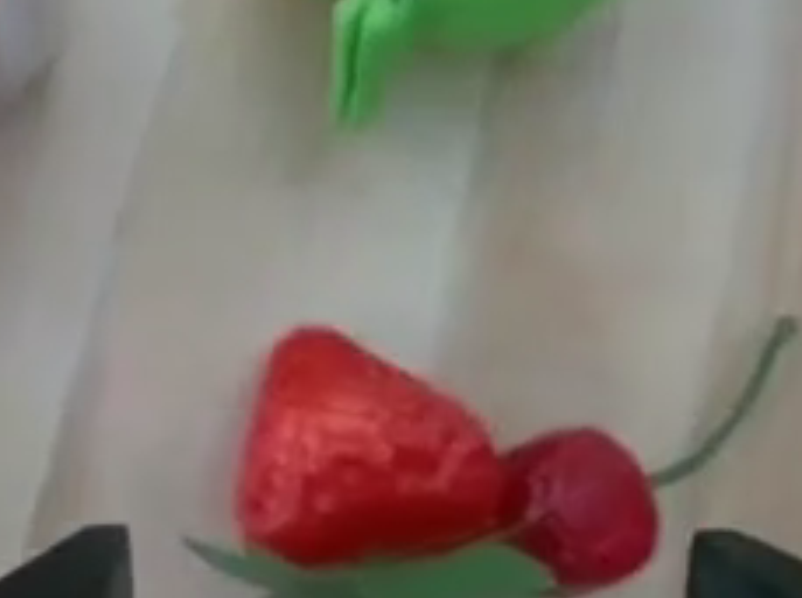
Prompt: After mirroring the image left-to-right, would the red strawberry at column 365, row 449 sit to the left or right of the green stem at column 733, row 421?
Response: right

Prompt: Would a right-to-left scan of this photo reach the red strawberry at column 365, row 449 before the green stem at column 733, row 421?
Response: no

